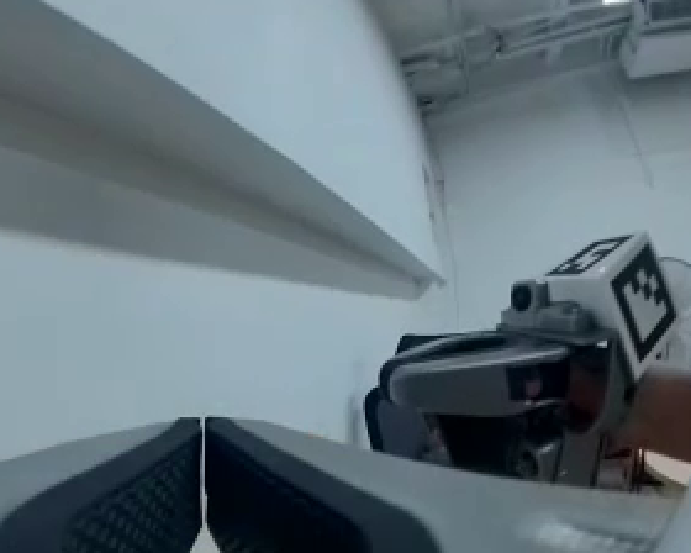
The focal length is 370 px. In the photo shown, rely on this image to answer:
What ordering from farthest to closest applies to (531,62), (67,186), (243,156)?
(531,62) → (243,156) → (67,186)

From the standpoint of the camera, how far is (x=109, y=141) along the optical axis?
41.8 cm

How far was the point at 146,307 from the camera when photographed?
1.529 feet

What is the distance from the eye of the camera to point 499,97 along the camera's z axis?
3.139 metres

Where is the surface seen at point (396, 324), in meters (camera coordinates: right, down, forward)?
(0.239, 0.225, 1.824)

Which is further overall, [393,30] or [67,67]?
[393,30]

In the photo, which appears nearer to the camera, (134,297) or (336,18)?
(134,297)

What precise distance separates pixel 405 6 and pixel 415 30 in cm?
25.0

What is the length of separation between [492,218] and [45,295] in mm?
3186

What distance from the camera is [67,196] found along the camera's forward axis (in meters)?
0.355

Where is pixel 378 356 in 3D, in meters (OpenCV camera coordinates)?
(0.135, 0.312, 1.509)

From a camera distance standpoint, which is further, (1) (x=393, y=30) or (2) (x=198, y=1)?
(1) (x=393, y=30)

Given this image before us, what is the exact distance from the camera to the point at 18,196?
29.3 cm

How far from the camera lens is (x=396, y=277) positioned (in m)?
1.917

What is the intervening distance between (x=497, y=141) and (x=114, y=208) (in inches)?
129.76

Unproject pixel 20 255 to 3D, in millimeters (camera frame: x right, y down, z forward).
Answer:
(-339, -16, 295)

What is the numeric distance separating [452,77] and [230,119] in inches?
118.14

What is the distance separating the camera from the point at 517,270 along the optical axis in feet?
9.860

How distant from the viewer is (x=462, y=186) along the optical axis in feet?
10.407

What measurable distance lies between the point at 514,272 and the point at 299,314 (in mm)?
2536

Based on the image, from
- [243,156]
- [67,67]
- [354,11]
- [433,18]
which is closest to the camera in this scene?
[67,67]

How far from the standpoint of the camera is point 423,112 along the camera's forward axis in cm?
326.8

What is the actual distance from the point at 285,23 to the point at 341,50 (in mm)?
443
